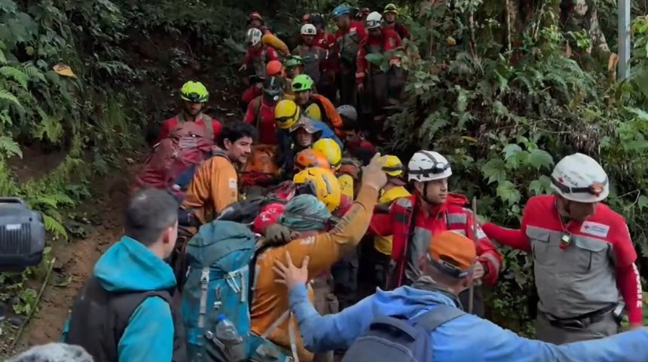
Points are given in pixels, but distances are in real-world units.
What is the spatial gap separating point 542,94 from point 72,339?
6480 mm

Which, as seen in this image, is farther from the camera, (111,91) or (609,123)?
(111,91)

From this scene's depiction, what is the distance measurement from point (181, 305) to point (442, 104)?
5.50 meters

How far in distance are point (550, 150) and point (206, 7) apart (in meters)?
13.0

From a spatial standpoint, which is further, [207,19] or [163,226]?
[207,19]

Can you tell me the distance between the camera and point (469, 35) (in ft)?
29.3

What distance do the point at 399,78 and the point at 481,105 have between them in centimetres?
299

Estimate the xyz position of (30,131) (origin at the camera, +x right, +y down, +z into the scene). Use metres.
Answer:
(-3.63, -0.61, 8.60)

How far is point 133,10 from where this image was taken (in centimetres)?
1652

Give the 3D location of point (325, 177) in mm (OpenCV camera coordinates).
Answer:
(9, -27, 5562)

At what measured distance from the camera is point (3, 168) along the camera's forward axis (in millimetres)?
7531

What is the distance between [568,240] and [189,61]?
13513mm

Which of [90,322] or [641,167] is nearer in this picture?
[90,322]

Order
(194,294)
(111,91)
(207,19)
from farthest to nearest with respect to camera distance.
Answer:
(207,19) > (111,91) > (194,294)

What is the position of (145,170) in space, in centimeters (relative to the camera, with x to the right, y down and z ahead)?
(-172, -11, 671)

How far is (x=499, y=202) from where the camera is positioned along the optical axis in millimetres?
7578

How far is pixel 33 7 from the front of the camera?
30.7 feet

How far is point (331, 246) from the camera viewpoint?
4.28m

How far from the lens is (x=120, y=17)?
12852 mm

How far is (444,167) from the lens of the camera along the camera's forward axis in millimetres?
5137

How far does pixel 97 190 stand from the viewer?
9758 millimetres

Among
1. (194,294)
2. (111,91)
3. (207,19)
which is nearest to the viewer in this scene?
(194,294)

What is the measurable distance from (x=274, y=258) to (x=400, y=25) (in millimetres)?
8758
